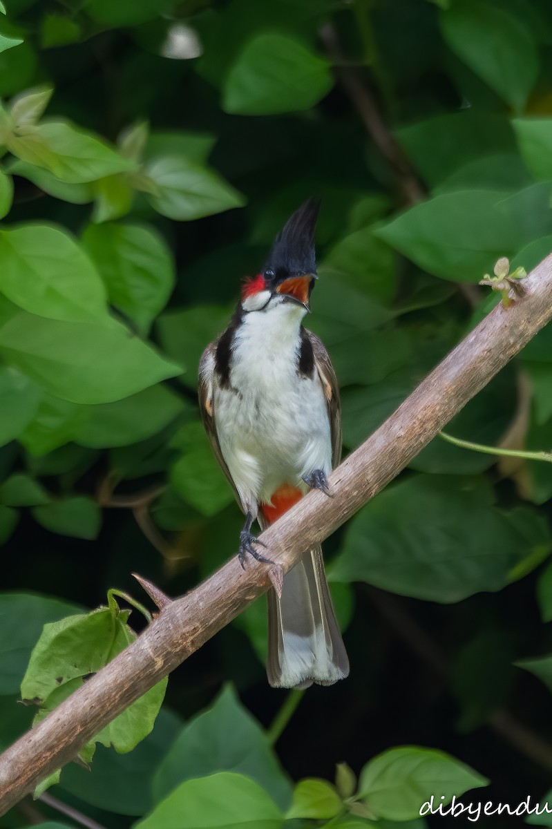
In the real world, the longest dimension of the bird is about 200 mm.
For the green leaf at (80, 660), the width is 50 mm.
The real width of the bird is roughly 56 mm.
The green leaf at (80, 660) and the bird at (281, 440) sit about 176 mm from each other.
